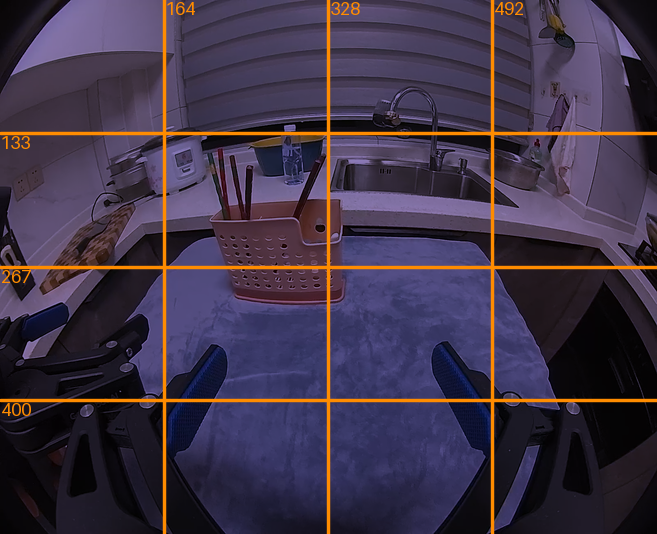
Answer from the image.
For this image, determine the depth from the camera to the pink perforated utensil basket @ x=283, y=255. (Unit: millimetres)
342 mm

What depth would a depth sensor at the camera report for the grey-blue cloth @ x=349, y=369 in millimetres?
287 mm

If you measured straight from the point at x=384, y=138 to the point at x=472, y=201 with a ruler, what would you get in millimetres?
593 mm

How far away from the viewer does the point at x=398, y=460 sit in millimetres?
195 mm

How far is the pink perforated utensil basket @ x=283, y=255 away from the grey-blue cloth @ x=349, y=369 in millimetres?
172 mm

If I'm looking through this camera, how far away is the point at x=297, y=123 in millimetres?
992 mm

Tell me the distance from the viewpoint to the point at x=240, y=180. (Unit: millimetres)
809 mm

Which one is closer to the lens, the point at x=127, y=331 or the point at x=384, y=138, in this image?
the point at x=127, y=331

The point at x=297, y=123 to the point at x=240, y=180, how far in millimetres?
427 mm

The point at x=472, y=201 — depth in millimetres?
592 mm

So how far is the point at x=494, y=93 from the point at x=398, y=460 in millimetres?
1331 mm

